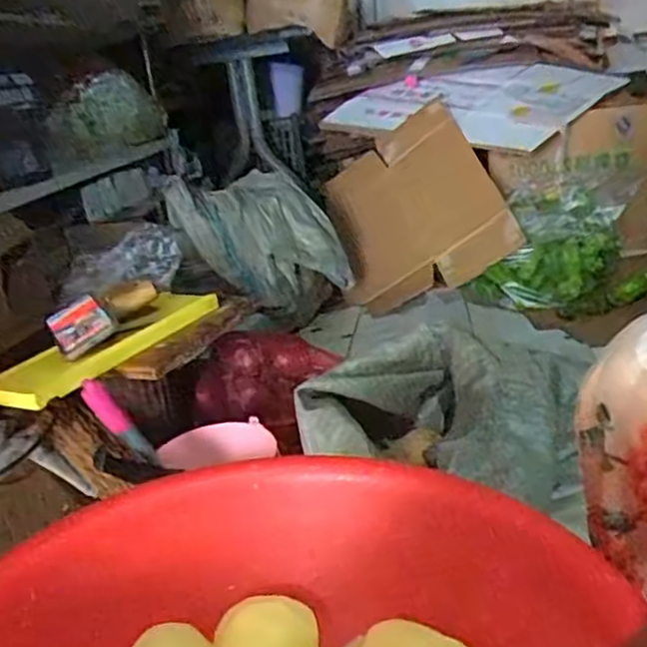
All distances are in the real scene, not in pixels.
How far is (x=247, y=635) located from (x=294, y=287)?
4.131ft

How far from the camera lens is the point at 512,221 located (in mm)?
1785

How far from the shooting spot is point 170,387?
3.644 feet

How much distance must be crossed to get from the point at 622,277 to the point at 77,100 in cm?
149.5

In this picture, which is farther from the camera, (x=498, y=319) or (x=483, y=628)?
(x=498, y=319)

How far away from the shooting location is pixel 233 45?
91.23 inches

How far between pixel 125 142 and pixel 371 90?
87.0 centimetres

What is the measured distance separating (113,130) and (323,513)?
68.99 inches

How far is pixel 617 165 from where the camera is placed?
2.01 meters

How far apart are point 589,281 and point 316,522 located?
1470mm

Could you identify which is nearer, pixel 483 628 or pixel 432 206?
pixel 483 628

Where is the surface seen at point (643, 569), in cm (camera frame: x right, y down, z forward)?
(17.4, 13.4, 37.7)

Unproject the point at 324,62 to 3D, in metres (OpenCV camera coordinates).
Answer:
(0.006, -0.995, 2.644)

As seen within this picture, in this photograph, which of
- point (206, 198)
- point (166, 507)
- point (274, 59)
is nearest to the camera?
point (166, 507)

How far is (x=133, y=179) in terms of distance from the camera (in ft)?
5.94

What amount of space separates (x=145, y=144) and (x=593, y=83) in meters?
1.38

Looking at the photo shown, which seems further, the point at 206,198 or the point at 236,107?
the point at 236,107

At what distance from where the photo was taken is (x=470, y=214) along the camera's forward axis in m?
1.97

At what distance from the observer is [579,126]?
197.5 centimetres

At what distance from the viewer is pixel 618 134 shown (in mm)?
2022

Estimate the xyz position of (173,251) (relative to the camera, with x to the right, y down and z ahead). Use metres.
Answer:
(-0.263, -0.127, 1.213)

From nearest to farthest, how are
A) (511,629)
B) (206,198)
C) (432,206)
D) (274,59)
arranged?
1. (511,629)
2. (206,198)
3. (432,206)
4. (274,59)

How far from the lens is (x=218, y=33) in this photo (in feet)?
7.33
